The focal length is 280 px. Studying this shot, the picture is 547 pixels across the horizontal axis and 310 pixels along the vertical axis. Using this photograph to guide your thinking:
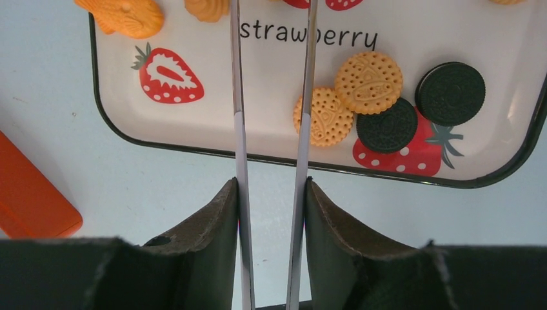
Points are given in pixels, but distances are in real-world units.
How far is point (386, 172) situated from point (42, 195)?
1.078 ft

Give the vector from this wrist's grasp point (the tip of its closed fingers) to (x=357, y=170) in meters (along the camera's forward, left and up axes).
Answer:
(0.077, -0.068, 0.004)

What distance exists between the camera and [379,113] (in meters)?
0.20

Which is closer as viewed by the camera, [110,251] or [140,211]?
[110,251]

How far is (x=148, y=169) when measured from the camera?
27.2 centimetres

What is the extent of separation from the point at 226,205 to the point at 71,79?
0.813 feet

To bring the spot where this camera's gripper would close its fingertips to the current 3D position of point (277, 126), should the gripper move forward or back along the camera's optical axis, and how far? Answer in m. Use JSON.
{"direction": "forward", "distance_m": 0.091}

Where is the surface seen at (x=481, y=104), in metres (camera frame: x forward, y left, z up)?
(0.202, -0.151, 0.037)

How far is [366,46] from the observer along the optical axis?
0.21 meters

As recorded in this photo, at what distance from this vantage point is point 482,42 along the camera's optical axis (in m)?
0.20

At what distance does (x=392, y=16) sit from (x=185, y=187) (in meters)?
0.23

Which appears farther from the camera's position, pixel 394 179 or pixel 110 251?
pixel 394 179

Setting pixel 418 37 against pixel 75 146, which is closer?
pixel 418 37

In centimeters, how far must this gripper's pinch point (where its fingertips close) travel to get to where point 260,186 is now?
11.3

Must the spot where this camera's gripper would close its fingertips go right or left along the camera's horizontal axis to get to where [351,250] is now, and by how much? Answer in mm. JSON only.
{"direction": "right", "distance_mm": 19}

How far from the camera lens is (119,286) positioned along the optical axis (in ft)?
0.12

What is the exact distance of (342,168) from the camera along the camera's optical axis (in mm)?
227

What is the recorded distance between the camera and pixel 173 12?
0.22 metres

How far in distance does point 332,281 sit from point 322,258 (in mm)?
15

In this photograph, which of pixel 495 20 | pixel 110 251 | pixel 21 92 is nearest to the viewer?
pixel 110 251

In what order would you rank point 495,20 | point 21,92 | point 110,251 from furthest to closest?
point 21,92, point 495,20, point 110,251

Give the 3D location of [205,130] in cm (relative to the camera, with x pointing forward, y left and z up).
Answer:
(25.0, 6.3, 2.2)

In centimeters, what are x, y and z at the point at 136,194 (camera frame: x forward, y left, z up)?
(28.2, 14.2, -4.0)

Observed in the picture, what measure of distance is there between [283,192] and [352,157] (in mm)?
71

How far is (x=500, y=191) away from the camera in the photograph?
0.23 m

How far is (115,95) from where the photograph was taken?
0.25 metres

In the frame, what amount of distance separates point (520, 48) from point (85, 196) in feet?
1.34
